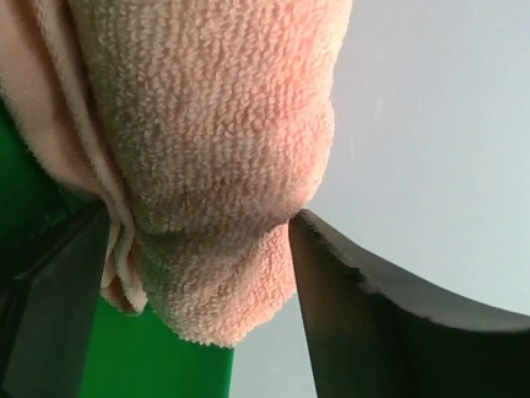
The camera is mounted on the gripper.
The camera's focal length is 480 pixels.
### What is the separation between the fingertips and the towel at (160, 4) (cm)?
7.8 cm.

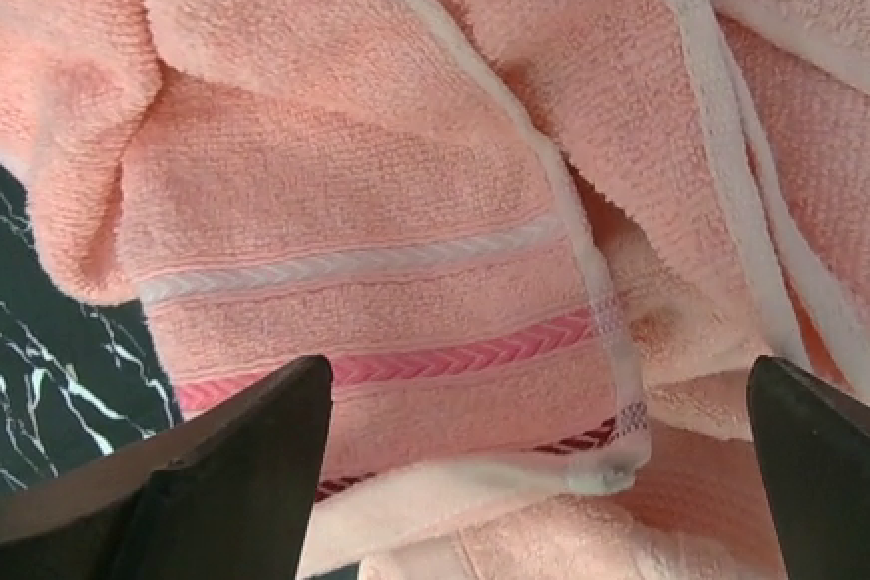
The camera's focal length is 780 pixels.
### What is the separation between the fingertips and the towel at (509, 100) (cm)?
6.3 cm.

